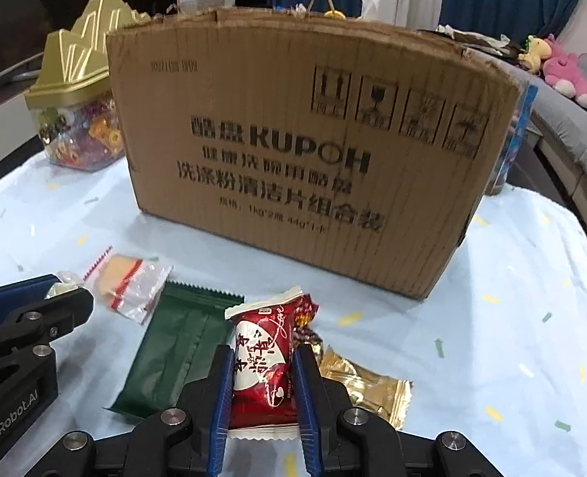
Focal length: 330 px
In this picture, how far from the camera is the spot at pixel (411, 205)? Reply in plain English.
Estimated at 16.4 cm.
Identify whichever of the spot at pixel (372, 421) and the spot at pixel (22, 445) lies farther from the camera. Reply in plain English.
The spot at pixel (22, 445) is the more distant one.
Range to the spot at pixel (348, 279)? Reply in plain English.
Its depth is about 21.8 cm.
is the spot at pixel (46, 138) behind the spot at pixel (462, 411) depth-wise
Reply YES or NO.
YES
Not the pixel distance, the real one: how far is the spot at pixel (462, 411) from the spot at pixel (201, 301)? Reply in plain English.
Just about 16.8 cm.
